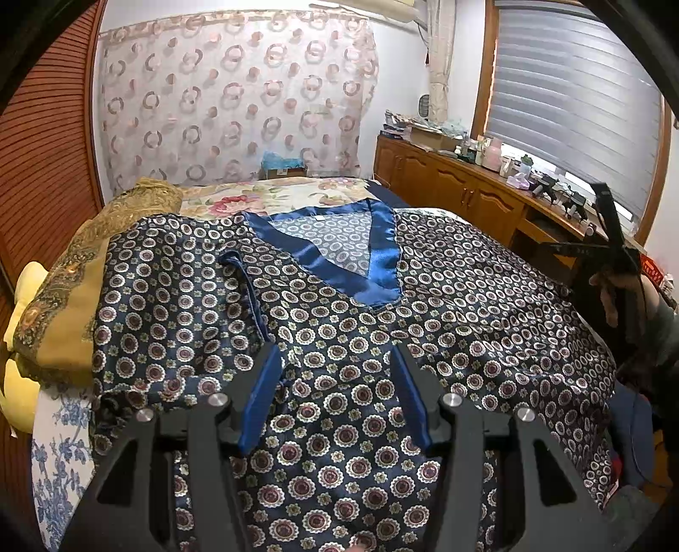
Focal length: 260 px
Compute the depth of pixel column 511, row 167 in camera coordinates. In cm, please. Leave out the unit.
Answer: 127.6
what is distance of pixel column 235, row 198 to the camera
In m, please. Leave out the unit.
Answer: 1.153
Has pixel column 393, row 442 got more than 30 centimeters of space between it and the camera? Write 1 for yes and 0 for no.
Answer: 0
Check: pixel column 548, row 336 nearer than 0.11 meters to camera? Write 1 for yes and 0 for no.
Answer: 0
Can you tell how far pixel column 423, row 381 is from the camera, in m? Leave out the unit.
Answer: 0.085
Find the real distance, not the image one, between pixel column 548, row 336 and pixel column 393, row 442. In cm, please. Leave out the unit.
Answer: 23.8
